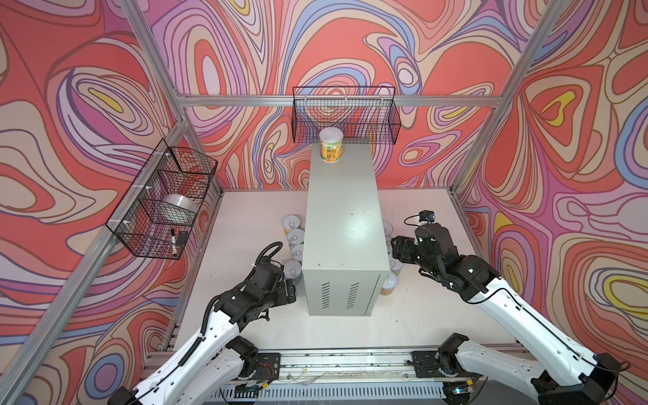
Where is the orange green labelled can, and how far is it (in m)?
(388, 289), 0.852 m
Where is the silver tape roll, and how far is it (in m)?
(178, 208), 0.715 m
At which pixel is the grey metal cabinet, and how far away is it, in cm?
(345, 263), 58.8 cm
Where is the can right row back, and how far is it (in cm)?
(388, 229), 101.4 cm
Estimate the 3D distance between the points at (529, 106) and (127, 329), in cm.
141.6
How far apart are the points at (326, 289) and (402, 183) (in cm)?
80.1
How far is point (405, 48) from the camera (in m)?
0.826
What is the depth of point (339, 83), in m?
0.907
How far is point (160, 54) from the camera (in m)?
0.798
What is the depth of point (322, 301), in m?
0.745
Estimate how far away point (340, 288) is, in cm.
66.6
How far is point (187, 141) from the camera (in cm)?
100.9
